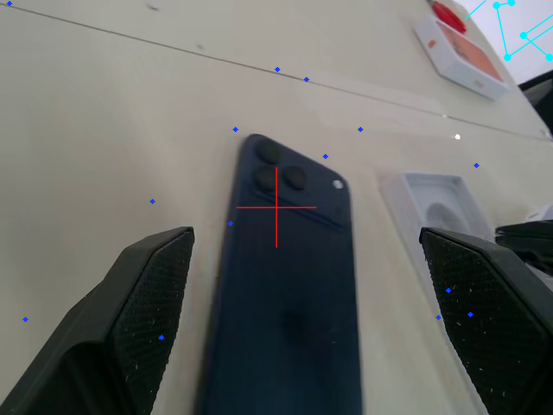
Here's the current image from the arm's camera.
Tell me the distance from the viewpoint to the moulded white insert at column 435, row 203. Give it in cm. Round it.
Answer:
29 cm.
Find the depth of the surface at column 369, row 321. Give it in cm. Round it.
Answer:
19 cm.
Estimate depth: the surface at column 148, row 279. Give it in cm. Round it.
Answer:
7 cm.
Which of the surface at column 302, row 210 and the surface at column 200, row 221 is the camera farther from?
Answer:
The surface at column 302, row 210.
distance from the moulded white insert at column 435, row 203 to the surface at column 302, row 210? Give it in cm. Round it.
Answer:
16 cm.
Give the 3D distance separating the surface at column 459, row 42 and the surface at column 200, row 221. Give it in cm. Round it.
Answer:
52 cm.
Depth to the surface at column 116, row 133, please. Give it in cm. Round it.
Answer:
16 cm.
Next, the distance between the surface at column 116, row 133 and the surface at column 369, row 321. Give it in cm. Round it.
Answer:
16 cm.
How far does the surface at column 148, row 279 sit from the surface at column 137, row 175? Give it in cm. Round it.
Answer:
9 cm.
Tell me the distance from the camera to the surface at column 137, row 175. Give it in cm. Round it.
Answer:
15 cm.
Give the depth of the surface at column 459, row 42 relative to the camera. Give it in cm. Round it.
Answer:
50 cm.
